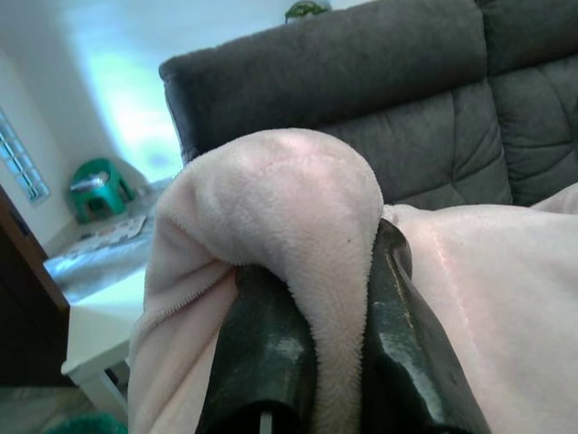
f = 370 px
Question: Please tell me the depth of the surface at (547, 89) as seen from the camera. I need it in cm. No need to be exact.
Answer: Close to 81 cm.

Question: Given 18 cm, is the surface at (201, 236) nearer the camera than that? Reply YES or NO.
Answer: YES

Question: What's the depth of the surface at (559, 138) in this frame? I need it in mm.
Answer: Somewhere near 814 mm.

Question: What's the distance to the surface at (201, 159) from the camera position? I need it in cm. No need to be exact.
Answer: It's about 8 cm away.

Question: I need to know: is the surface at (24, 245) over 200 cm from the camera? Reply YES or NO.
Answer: NO

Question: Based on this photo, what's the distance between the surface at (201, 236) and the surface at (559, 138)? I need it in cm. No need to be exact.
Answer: roughly 98 cm

